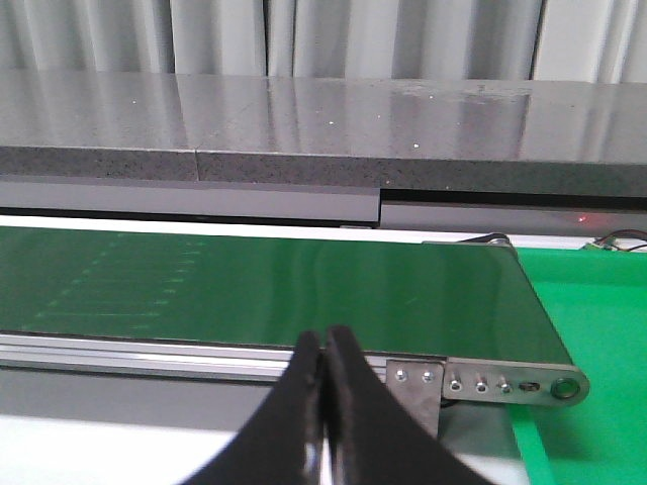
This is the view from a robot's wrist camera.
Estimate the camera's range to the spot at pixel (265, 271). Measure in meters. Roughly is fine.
0.38 meters
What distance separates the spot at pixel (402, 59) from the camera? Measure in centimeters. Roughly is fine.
115 centimeters
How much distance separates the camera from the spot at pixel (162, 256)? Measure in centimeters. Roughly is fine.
41 centimeters
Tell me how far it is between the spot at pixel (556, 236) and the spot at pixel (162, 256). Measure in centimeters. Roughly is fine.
46 centimeters
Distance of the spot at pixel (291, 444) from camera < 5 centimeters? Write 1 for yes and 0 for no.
0
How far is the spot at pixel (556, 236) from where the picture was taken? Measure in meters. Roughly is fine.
0.60 meters
